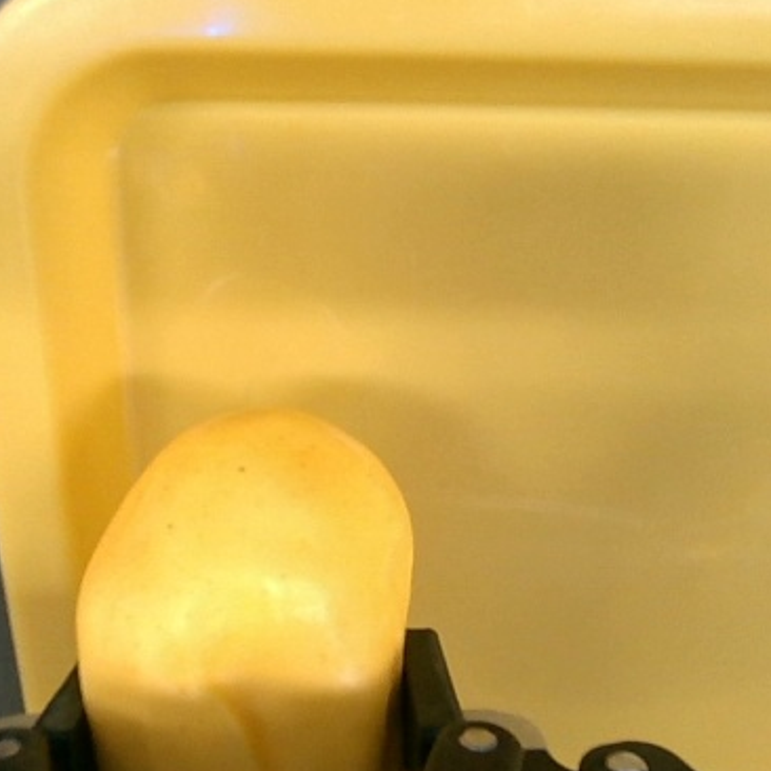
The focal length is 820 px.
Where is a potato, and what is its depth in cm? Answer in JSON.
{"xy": [245, 645], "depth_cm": 12.2}
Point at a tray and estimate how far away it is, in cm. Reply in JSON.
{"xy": [36, 201], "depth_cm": 13.9}
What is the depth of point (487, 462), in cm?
19.2
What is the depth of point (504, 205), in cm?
16.8
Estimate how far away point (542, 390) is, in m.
0.186
